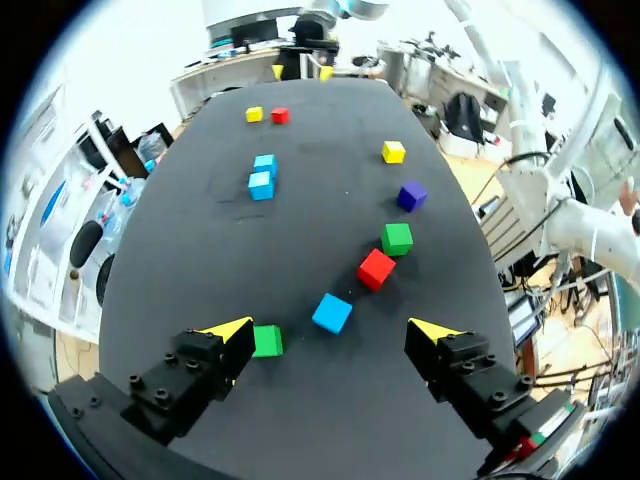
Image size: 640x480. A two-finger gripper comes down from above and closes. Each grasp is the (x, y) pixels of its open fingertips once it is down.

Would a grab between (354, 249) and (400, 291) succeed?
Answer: Yes

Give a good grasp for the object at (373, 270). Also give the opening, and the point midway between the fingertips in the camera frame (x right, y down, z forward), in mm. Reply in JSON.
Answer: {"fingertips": [[356, 260], [391, 286]], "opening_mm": 52, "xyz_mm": [52, 34, 242]}

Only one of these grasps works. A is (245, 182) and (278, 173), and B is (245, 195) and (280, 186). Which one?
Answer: B

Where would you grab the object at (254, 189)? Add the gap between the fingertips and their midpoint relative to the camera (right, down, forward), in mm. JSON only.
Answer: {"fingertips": [[246, 192], [280, 187]], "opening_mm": 54, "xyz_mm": [-103, -85, 307]}

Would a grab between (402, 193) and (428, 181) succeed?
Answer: No

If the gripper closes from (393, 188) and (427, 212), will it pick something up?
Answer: Yes

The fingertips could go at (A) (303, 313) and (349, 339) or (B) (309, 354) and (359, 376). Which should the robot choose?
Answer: A

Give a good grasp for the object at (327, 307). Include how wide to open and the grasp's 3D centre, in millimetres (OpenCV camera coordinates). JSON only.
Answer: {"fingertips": [[310, 305], [353, 327]], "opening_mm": 52, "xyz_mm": [2, 77, 217]}

